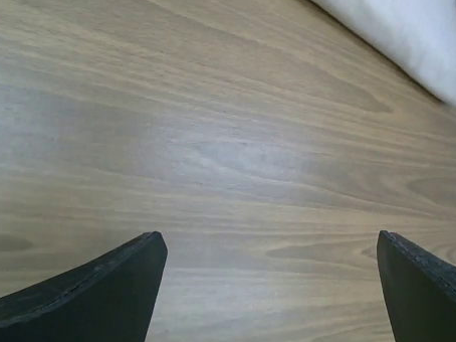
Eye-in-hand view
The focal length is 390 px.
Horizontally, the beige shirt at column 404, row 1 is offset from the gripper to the right.
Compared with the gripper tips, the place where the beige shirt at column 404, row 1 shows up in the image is higher.
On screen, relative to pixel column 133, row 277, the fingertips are higher.
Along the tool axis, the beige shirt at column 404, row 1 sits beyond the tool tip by 24.5cm.
